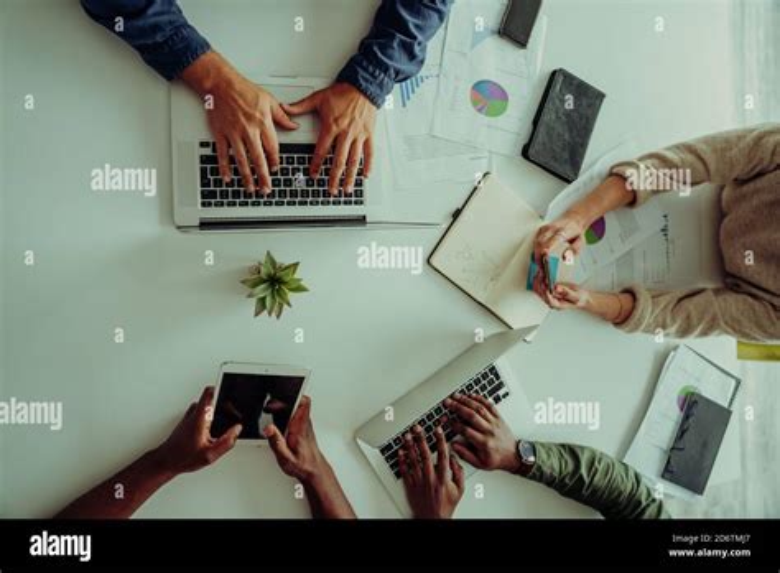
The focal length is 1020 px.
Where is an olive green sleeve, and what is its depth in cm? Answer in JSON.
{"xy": [596, 481], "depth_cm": 167.8}
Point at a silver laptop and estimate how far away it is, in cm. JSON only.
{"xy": [285, 183], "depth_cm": 162.7}
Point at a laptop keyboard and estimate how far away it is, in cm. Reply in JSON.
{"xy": [282, 181], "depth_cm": 162.5}
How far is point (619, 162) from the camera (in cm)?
174.3
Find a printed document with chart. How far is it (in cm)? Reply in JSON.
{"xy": [670, 414], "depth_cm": 175.0}
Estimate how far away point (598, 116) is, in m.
1.738
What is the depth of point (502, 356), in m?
1.691
